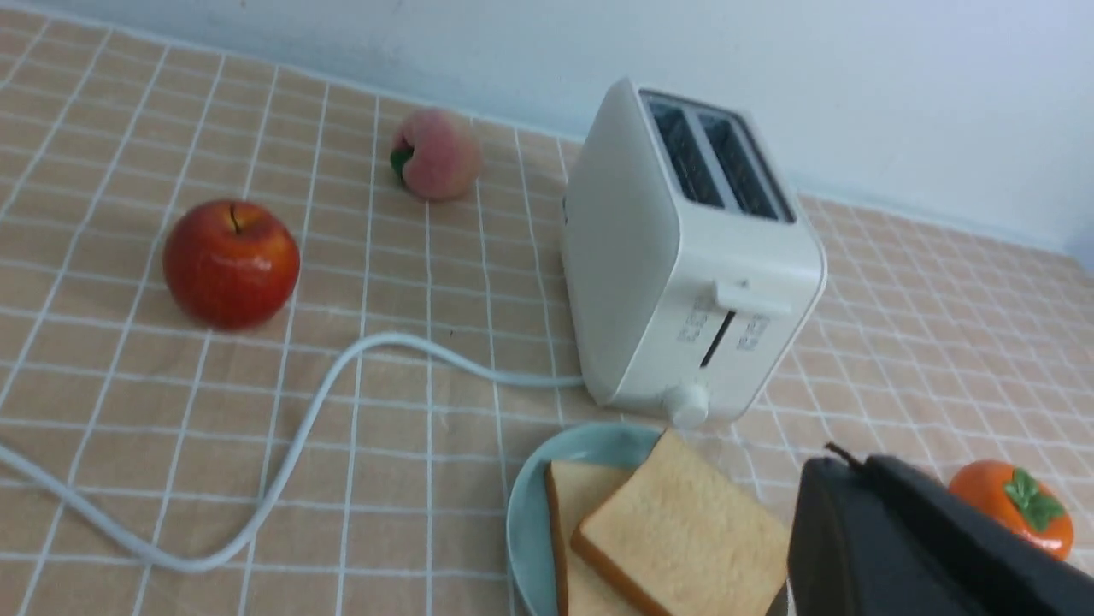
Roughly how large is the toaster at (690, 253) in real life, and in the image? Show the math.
Actual size ≈ 24.1 cm
Endpoints: (644, 414), (732, 109)
Size in pixels = √((732 − 644)² + (414 − 109)²) = 317 px
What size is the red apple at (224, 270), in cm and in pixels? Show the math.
Actual size ≈ 8.0 cm
Endpoints: (192, 317), (267, 210)
Size in pixels = √((267 − 192)² + (317 − 210)²) = 131 px
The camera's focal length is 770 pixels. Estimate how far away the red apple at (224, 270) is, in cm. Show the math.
Depth = focal length × actual size / size in pixels = 770 × 8.0 / 131 = 47.0 cm
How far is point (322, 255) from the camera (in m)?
0.60
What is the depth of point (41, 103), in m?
0.60
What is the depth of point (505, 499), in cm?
49.5
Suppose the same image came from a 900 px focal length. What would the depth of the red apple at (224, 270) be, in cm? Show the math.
Depth = focal length × actual size / size in pixels = 900 × 8.0 / 131 = 55.0 cm
